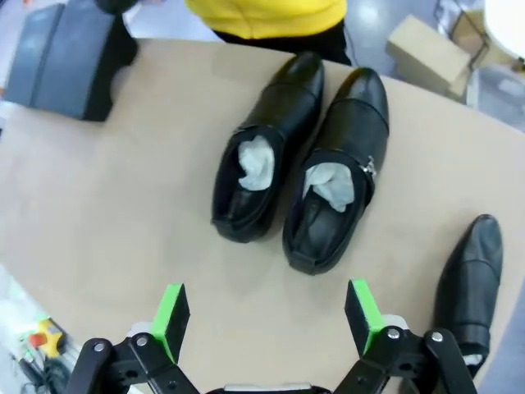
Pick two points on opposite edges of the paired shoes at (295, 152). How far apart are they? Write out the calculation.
Real size ≈ 16.3 cm
Opposite edges: (238, 127), (374, 186)
Apparent size = sqrt((374 - 238)^2 + (186 - 127)^2) = 148 px
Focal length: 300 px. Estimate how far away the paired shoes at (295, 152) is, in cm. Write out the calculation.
Distance from the camera = focal length * real size / apparent size = 300 * 16.3 / 148 = 33.0 cm
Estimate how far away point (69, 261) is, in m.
0.470
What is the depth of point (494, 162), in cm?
32.5
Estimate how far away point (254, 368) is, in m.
0.369
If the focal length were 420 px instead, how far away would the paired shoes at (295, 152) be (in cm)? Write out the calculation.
Distance from the camera = focal length * real size / apparent size = 420 * 16.3 / 148 = 46.3 cm
